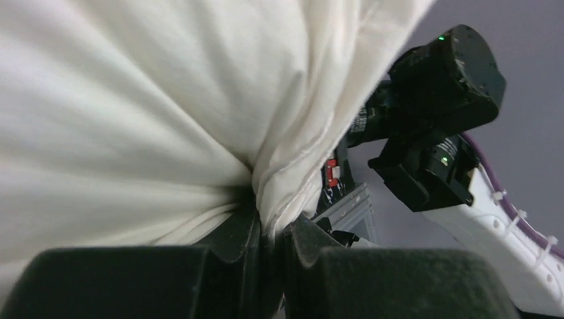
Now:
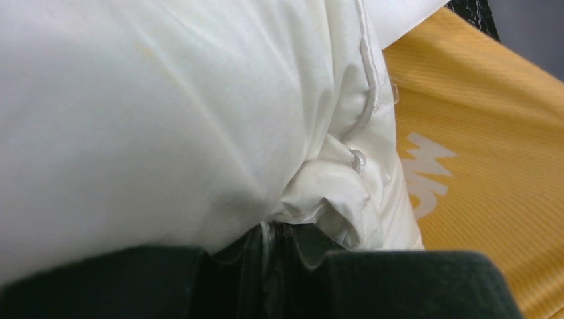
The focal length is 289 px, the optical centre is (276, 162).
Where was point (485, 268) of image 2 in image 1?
on the gripper
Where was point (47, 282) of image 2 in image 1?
on the gripper
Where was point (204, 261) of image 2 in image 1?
on the gripper
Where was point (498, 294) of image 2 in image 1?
on the gripper
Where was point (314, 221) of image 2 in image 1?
moved
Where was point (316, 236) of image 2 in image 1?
on the gripper
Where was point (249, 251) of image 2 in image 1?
on the gripper
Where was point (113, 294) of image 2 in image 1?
on the gripper
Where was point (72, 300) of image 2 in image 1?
on the gripper
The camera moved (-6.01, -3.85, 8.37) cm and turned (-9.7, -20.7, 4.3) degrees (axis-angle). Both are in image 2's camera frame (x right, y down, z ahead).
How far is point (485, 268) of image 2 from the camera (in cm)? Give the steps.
In image 1: it moves with the camera, so can't triangulate
Depth by eye ≈ 3.3 cm
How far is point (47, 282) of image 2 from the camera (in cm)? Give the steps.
In image 1: it moves with the camera, so can't triangulate
Depth by eye ≈ 3.1 cm
